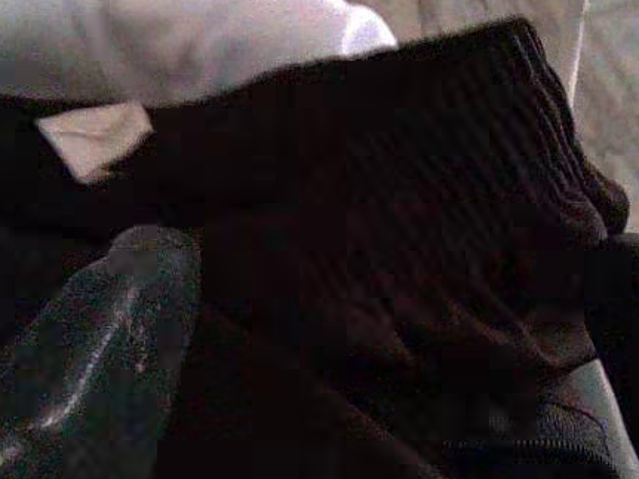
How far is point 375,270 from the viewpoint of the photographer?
10.4cm

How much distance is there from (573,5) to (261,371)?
2.376 feet

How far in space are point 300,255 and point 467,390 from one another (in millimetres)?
37

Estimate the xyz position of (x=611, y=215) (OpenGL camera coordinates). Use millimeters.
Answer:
(55, 4, -110)

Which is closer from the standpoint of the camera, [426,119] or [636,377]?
[636,377]

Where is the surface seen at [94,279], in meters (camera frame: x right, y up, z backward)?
(-0.028, -0.005, -0.076)

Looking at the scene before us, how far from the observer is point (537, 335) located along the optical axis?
10.7 cm

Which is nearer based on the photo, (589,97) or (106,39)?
(106,39)

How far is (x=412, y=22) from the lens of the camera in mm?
858

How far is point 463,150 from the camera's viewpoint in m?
0.107

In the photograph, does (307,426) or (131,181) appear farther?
(131,181)

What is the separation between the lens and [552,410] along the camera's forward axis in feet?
0.336

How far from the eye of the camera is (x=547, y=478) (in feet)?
0.331

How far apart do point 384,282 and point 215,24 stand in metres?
0.100

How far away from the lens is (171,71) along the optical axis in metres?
0.176

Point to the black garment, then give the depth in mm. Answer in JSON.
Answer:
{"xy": [435, 212], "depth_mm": 107}

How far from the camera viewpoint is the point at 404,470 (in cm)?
9.2

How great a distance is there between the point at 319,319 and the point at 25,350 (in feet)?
0.154
